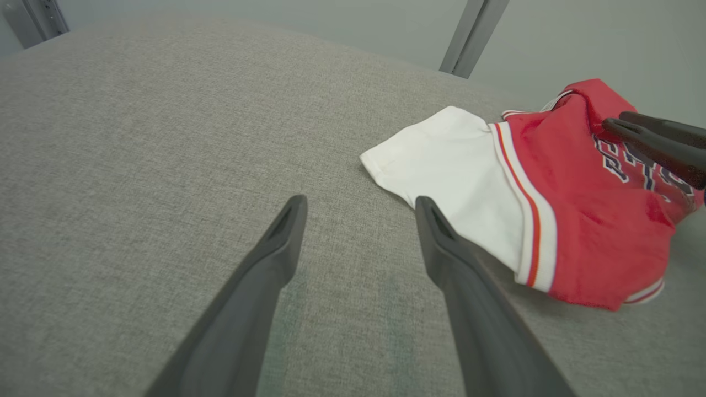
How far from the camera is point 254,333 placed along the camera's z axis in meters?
0.065

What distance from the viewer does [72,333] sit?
0.330ft

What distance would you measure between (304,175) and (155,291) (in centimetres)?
9.8

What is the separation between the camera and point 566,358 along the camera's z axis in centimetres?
13.2

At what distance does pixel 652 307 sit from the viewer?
6.24 inches

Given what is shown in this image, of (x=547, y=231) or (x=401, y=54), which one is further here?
(x=401, y=54)

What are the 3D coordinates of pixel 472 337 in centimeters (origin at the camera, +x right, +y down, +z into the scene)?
(2.7, 3.5, 6.2)

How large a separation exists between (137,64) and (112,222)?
0.168 meters

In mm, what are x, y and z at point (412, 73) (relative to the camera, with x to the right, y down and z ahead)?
(66, -135, 316)

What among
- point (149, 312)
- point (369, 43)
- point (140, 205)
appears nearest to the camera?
point (149, 312)

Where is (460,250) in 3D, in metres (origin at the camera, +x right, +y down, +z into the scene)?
(0.030, 0.018, 0.077)

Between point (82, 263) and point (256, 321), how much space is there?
0.376ft

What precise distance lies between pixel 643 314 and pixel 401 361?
16.0 centimetres

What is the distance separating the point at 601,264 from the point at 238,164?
21.2 cm

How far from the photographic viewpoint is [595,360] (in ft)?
0.438

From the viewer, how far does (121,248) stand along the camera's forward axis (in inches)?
4.88

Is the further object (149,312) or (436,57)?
(436,57)

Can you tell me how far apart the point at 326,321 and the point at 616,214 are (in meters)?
0.181

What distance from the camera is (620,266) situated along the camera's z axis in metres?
0.133

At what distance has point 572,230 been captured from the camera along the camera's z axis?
0.147 m

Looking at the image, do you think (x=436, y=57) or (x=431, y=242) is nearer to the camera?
(x=431, y=242)

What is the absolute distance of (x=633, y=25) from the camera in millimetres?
526

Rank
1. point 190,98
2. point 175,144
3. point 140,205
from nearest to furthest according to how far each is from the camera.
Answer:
point 140,205, point 175,144, point 190,98
